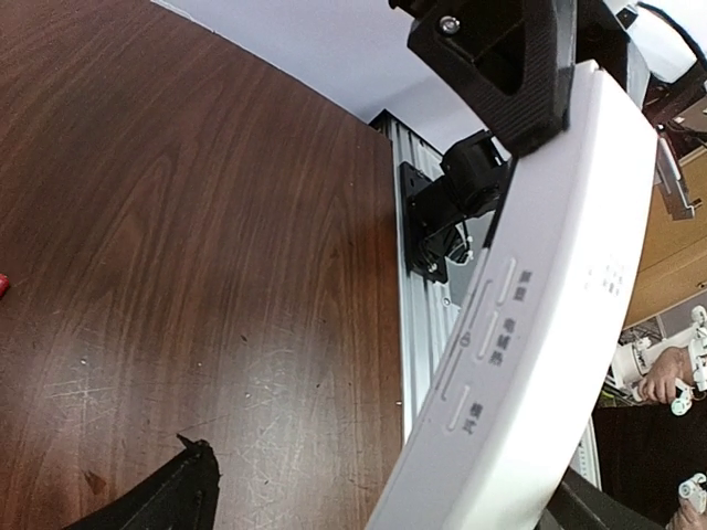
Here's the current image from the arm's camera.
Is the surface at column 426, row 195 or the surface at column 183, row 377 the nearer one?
the surface at column 183, row 377
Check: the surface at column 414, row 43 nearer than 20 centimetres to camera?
yes
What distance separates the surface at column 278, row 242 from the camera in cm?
33.6 centimetres
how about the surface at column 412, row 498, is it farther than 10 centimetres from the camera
no
